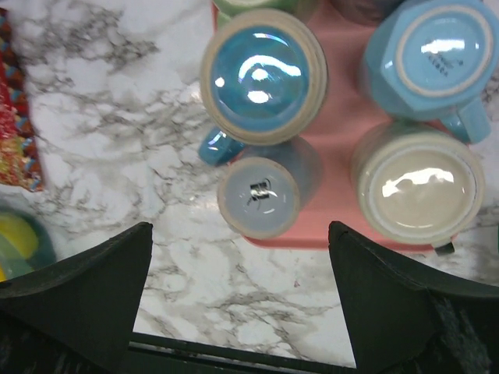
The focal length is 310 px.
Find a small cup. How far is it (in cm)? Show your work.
Location: (269, 185)
Edge pixels: (236, 161), (301, 208)
Size in the image = sqrt((301 - 236)^2 + (208 - 161)^2) = 80 px
True size ≈ 6.0 cm
Distance = focal length * true size / size in the image = 310 * 6.0 / 80 = 23.2 cm
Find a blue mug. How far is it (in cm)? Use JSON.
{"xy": [432, 54], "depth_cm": 16.8}
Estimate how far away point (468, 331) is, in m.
0.054
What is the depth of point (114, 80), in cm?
34.7
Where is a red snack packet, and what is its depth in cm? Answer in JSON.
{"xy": [19, 161], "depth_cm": 39.0}
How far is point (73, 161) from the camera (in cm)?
39.3
